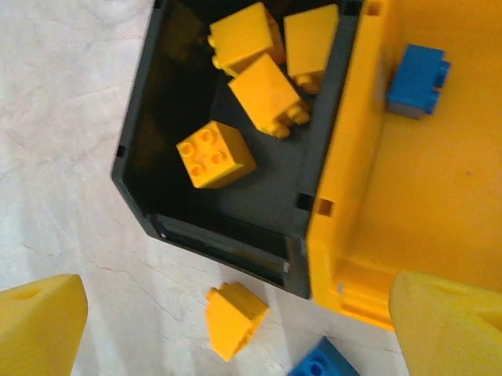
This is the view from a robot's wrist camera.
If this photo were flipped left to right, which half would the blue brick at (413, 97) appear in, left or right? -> Left.
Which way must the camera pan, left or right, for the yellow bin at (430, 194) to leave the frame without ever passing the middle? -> Left.
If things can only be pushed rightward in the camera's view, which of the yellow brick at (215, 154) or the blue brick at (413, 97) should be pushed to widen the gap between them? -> The blue brick.
